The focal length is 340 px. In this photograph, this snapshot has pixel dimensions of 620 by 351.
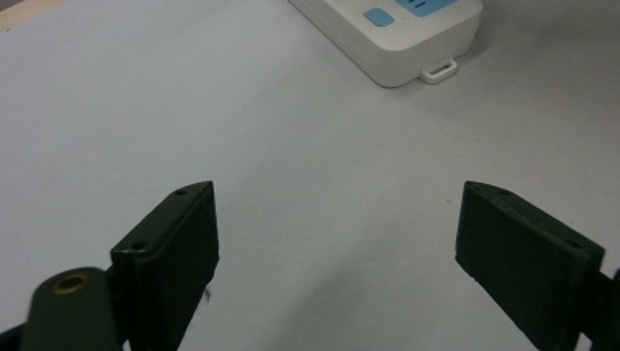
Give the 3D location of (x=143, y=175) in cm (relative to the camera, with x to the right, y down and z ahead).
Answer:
(-9.6, 0.0, 19.7)

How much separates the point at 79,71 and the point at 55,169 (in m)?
0.095

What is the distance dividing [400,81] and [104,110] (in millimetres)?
196

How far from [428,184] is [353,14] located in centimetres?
11.5

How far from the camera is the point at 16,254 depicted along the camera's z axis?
177mm

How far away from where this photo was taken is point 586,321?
66 mm

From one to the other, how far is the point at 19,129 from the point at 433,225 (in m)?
0.270

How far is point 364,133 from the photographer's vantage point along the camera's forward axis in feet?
0.639

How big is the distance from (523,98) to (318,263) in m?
0.151

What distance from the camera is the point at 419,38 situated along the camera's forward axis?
7.46 inches

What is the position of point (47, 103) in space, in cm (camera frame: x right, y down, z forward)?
(-18.8, -5.2, 24.4)

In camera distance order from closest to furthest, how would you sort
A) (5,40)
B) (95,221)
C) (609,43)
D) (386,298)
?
(386,298), (95,221), (609,43), (5,40)

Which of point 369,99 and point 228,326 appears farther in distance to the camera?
point 369,99

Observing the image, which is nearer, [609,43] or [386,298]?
[386,298]

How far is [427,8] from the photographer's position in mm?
202

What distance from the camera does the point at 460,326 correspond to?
13.4 cm

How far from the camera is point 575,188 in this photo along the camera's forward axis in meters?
0.160

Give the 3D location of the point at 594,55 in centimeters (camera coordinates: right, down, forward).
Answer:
(17.3, -7.3, 20.6)

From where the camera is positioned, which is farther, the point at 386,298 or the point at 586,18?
the point at 586,18

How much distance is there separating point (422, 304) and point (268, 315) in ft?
0.213

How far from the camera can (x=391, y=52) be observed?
0.189 metres

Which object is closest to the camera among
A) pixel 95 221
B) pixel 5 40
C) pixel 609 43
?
pixel 95 221

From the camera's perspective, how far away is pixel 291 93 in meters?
0.220
